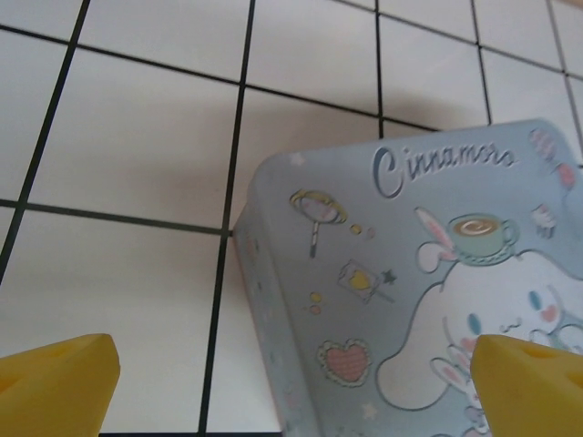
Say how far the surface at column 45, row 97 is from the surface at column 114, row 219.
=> The Euclidean distance from the surface at column 45, row 97 to the surface at column 114, row 219 measures 79 mm.
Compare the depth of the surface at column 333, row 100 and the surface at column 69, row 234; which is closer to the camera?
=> Of the surface at column 333, row 100 and the surface at column 69, row 234, the shallower in depth is the surface at column 69, row 234.
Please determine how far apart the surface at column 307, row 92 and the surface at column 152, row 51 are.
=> Taking depth into account, the surface at column 307, row 92 and the surface at column 152, row 51 are 101 mm apart.
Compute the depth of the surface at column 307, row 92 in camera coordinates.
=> In camera coordinates, the surface at column 307, row 92 has a depth of 244 mm.
